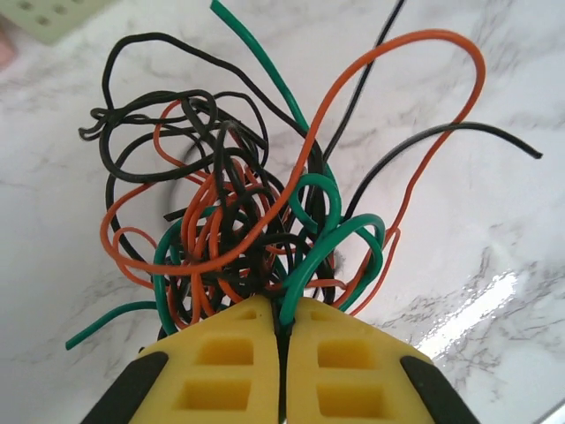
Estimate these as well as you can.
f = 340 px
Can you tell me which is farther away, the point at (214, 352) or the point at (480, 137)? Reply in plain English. The point at (480, 137) is the farther one.
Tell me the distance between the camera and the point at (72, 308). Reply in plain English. Maybe 24.2 centimetres.
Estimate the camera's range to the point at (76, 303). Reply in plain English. 24.2 centimetres or so.
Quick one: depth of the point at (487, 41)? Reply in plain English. Approximately 24.8 centimetres.
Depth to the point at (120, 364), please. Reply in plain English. I'd estimate 23.4 centimetres.
